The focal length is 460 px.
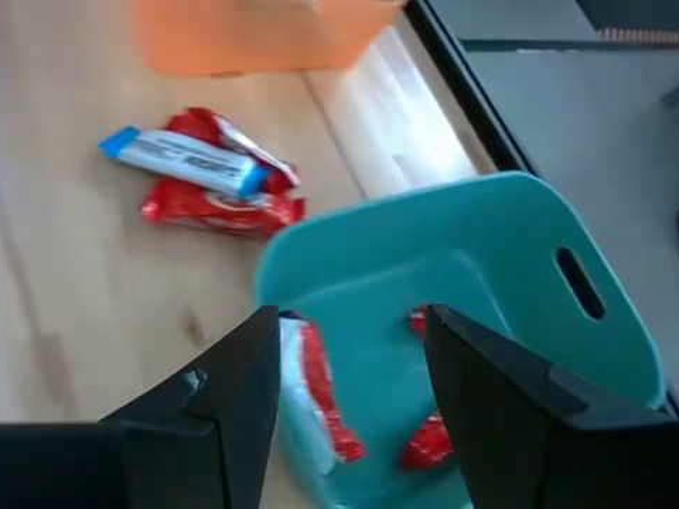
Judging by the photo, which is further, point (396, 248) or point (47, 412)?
point (396, 248)

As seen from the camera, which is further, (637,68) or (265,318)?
(637,68)

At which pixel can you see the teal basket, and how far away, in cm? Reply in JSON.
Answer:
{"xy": [494, 284], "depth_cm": 32.1}

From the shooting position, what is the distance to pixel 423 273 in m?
0.308

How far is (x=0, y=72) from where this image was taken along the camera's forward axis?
0.254m

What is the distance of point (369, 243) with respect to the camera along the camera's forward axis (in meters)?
0.254

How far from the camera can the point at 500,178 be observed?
0.869 feet

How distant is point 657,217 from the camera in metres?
1.952

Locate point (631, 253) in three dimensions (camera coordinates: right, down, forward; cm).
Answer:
(111.4, -0.3, 179.0)

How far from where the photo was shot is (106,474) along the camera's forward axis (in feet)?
0.116

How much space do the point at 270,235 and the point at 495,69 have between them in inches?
76.99

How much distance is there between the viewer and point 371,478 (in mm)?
242

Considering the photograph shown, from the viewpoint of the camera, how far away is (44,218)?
0.763ft

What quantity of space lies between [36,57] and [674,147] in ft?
8.800

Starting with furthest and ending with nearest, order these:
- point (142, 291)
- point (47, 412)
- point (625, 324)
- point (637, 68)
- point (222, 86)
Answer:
1. point (637, 68)
2. point (222, 86)
3. point (625, 324)
4. point (142, 291)
5. point (47, 412)

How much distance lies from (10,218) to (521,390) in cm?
25.2

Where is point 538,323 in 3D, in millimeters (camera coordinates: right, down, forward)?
(128, 44, 302)

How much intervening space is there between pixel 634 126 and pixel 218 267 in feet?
8.122
